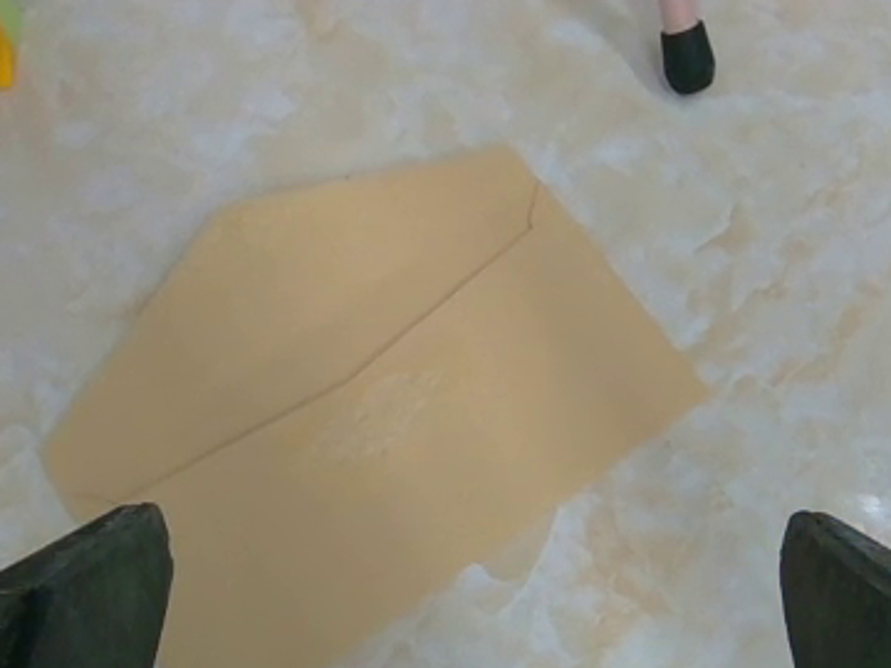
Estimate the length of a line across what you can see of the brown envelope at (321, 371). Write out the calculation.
Actual size: about 16.8 cm
Edges: (213, 218), (460, 568)
Size in pixels = sqrt((460 - 213)^2 + (568 - 218)^2) = 428 px
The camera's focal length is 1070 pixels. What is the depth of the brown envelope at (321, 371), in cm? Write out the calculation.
Depth = focal length * actual size / size in pixels = 1070 * 16.8 / 428 = 42.0 cm
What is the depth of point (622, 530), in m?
0.386
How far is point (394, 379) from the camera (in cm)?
40.3
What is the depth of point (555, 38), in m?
0.446
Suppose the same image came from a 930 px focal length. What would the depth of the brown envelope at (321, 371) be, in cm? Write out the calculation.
Depth = focal length * actual size / size in pixels = 930 * 16.8 / 428 = 36.5 cm
